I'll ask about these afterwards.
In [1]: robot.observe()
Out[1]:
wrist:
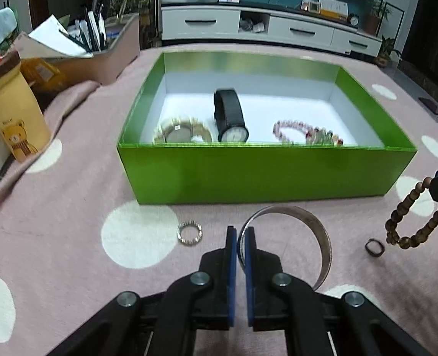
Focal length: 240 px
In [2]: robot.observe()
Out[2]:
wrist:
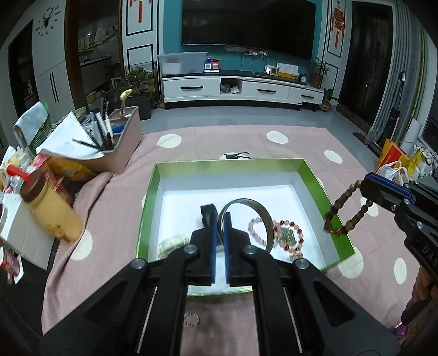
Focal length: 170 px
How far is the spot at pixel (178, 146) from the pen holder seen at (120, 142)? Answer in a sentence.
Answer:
A string stretched from the spot at pixel (178, 146) to the pen holder seen at (120, 142) would measure 153 millimetres.
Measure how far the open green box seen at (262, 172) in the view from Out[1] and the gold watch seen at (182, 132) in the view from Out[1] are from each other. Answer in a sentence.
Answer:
The distance from the open green box seen at (262, 172) in the view from Out[1] to the gold watch seen at (182, 132) in the view from Out[1] is 103 millimetres.
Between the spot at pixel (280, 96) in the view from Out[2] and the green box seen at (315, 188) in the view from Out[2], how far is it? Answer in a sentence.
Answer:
The actual distance between the green box seen at (315, 188) in the view from Out[2] and the spot at pixel (280, 96) in the view from Out[2] is close to 1870 millimetres.
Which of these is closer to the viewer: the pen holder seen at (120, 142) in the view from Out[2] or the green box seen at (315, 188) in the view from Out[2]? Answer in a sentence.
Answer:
Looking at the pen holder seen at (120, 142) in the view from Out[2] and the green box seen at (315, 188) in the view from Out[2], the camera sits closer to the green box.
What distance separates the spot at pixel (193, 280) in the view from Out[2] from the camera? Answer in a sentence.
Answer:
Seen from the camera, the spot at pixel (193, 280) in the view from Out[2] lies at a depth of 66 millimetres.
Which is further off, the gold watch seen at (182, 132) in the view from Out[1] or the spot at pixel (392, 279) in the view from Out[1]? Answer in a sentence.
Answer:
Of the gold watch seen at (182, 132) in the view from Out[1] and the spot at pixel (392, 279) in the view from Out[1], the more distant from the viewpoint is the gold watch seen at (182, 132) in the view from Out[1].
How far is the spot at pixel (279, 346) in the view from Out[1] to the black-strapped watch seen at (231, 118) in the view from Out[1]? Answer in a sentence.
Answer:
Taking depth into account, the spot at pixel (279, 346) in the view from Out[1] and the black-strapped watch seen at (231, 118) in the view from Out[1] are 213 millimetres apart.
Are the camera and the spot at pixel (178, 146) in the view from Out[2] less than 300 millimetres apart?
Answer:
No.
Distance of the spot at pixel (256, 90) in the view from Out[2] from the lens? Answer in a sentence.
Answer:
The camera's distance to the spot at pixel (256, 90) in the view from Out[2] comes out to 1691 millimetres.
